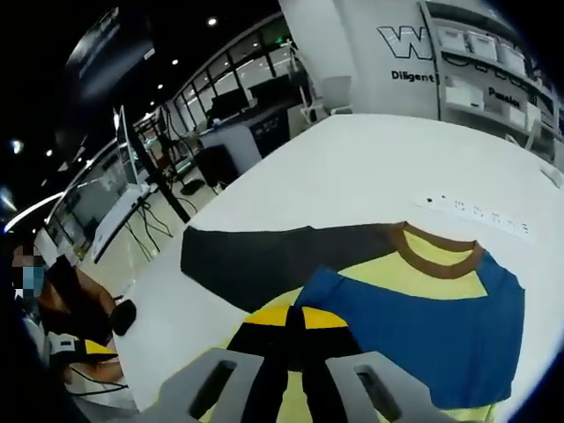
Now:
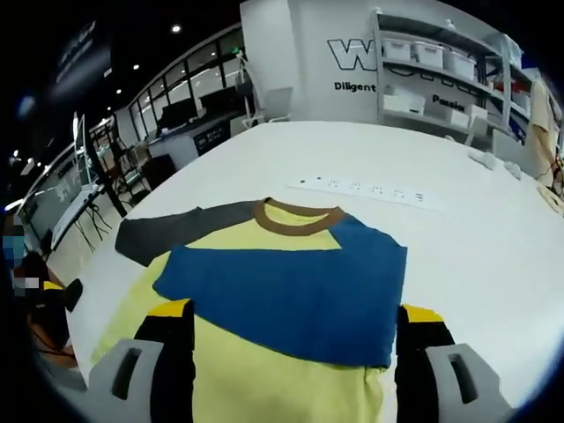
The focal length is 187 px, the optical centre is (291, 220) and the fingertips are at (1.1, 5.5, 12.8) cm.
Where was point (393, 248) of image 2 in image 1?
[518, 291]
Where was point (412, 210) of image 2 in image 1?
[524, 243]
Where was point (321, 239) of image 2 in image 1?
[469, 283]
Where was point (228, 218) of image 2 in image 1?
[360, 246]
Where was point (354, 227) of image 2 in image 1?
[492, 267]
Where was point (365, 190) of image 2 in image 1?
[488, 218]
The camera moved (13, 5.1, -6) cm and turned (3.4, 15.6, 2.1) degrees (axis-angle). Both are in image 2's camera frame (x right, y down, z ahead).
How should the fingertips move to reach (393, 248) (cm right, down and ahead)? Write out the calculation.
Same point in image 1: (518, 291)
Lens distortion: too large to triangulate
Depth by eye ≈ 20.8 cm
Right of the camera ≈ 12.7 cm
Down from the camera ≈ 3.4 cm
Offset = (right, down, depth) - fingertips = (12.7, 3.4, 20.8) - (1.1, 5.5, 12.8) = (11.6, -2.1, 8.0) cm
Would closing now pinch that exact spot? no
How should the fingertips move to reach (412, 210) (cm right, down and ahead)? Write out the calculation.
Same point in image 1: (524, 243)
Lens distortion: too large to triangulate
Depth by eye ≈ 26.2 cm
Right of the camera ≈ 20.0 cm
Down from the camera ≈ -1.8 cm
Offset = (right, down, depth) - fingertips = (20.0, -1.8, 26.2) - (1.1, 5.5, 12.8) = (18.9, -7.3, 13.4) cm
Would closing now pinch that exact spot? no
